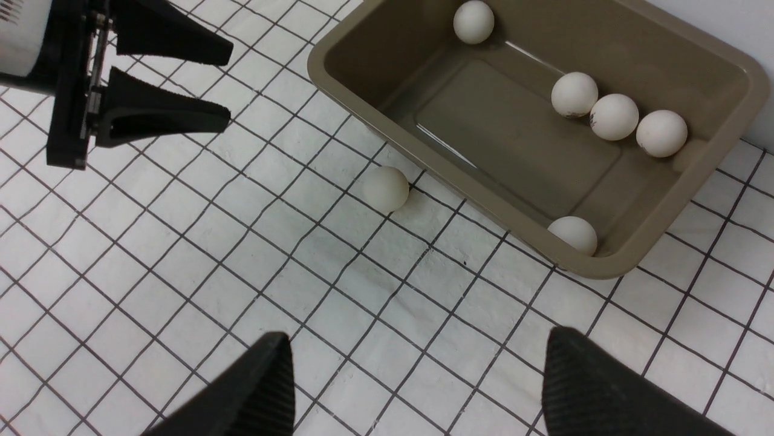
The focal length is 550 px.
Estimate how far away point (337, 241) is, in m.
0.48
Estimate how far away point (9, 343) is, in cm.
46.1
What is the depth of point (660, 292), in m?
0.44
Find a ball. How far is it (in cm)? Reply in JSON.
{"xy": [614, 111], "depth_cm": 47.1}
